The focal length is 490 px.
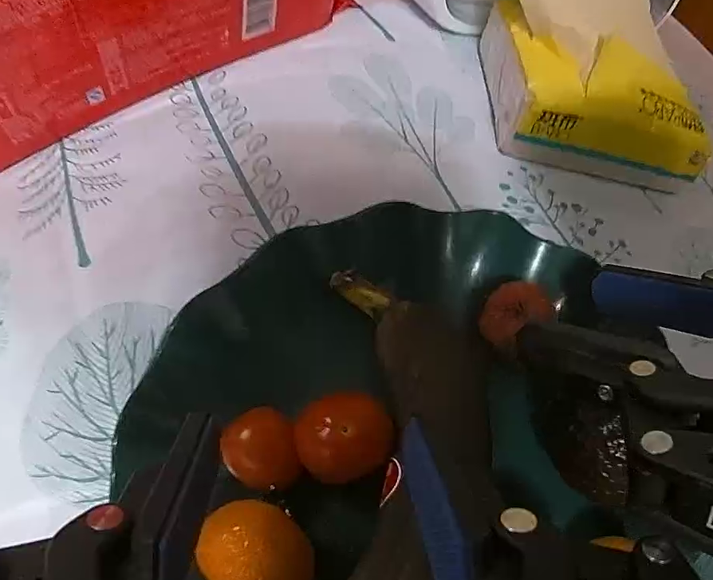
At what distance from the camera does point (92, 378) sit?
177 mm

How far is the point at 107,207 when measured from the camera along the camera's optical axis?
21.1 centimetres

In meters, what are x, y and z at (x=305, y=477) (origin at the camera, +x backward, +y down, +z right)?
(-0.167, 0.068, -0.017)

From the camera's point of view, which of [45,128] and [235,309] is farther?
[45,128]

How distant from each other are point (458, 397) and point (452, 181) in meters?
0.125

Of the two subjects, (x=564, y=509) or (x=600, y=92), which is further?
(x=600, y=92)

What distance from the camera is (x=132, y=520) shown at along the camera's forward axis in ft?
0.240

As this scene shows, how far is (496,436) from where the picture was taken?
0.599 ft

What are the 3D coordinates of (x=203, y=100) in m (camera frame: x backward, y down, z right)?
(-0.248, -0.105, -0.082)

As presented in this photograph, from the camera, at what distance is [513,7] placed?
0.245 m

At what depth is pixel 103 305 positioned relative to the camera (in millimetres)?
191

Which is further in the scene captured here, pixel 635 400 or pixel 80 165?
pixel 80 165

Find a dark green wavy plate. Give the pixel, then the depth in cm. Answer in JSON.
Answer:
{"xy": [309, 257], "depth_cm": 18.9}

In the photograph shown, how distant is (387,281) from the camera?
19.8 centimetres

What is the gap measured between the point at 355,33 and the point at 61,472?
0.296 m

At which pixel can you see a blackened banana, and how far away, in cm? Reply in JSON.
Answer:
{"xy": [420, 392], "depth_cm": 15.7}

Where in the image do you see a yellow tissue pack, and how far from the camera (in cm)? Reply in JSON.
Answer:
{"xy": [596, 97], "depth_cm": 21.6}

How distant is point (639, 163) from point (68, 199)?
311 millimetres

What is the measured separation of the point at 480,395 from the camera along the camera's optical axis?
0.163 m

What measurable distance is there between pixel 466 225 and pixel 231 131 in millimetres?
129
